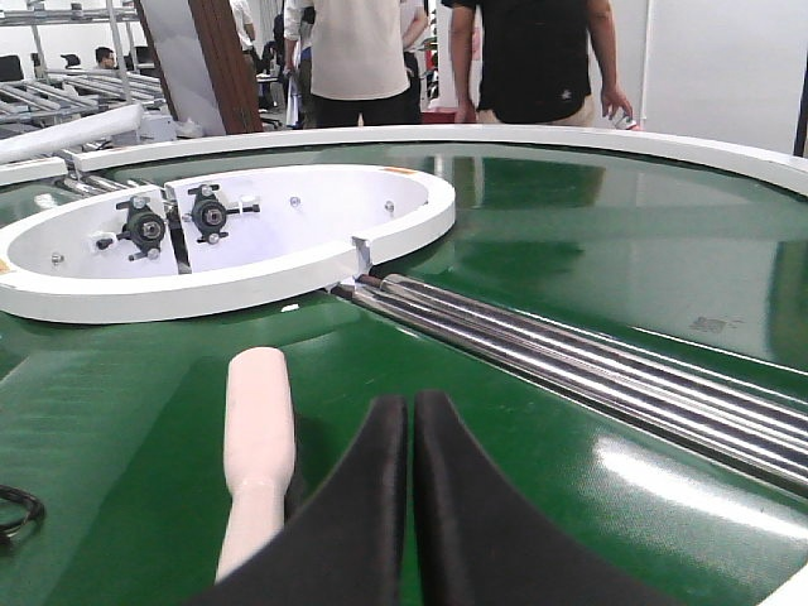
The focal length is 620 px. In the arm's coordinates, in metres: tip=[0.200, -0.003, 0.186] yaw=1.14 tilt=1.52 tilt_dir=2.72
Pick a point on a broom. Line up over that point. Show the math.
Broom: at (259, 442)
Spot straight below the gripper: below the picture
Gap right in the picture ≈ -0.080 m
Gap up in the picture ≈ 0.166 m
Picture right, in the arm's axes = (cos(yaw), sin(yaw)) = (cos(1.14), sin(1.14)) = (0.418, 0.909)
Picture up, in the arm's axes = (-sin(yaw), cos(yaw)) = (-0.909, 0.418)
Move = gap right × picture right + gap up × picture up = -0.080 × (0.418, 0.909) + 0.166 × (-0.909, 0.418) = (-0.184, -0.003) m
Target = tip + move = (0.200, -0.003) + (-0.184, -0.003) = (0.016, -0.006) m
Distance to move = √((-0.184)² + (-0.003)²) = 0.184 m
Already lined up (within 0.02 m)? 0.184 ≥ 0.02, so no
